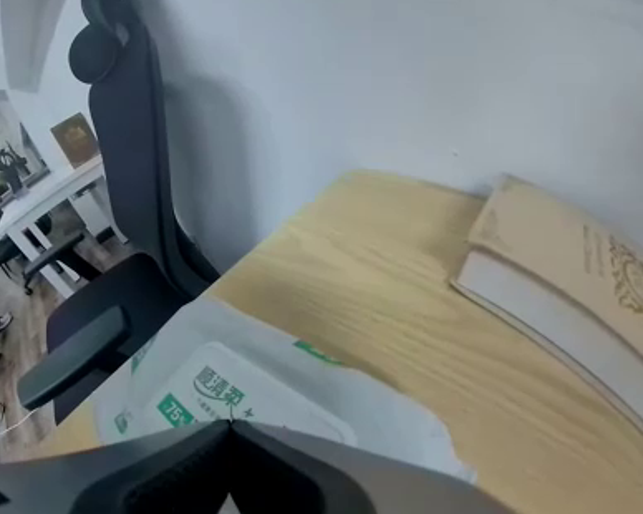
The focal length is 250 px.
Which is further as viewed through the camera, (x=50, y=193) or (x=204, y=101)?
(x=50, y=193)

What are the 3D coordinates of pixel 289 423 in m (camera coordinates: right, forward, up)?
(-0.010, 0.095, -0.072)

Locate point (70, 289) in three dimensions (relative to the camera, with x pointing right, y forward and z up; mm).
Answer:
(-1179, 798, -110)

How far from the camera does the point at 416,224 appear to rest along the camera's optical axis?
0.901 feet

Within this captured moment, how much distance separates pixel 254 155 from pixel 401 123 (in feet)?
0.920

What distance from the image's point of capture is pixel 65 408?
0.972ft

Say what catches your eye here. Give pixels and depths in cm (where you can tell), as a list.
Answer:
- tabletop (405,276): 22.2 cm
- tan book (587,312)
- pack (234,380): 10.7 cm

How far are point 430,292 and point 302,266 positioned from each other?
112 millimetres

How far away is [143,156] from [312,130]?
289 millimetres

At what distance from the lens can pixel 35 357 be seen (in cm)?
81.3

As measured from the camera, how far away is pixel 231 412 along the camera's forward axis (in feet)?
0.312

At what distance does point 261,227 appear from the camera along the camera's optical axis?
0.608 m

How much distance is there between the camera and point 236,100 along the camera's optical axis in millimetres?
411

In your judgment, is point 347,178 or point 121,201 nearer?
point 347,178

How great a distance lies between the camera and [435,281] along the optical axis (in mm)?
216

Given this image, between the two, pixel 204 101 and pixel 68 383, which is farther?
pixel 204 101

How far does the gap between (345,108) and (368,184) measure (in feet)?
0.357

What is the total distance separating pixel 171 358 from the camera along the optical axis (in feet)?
0.381
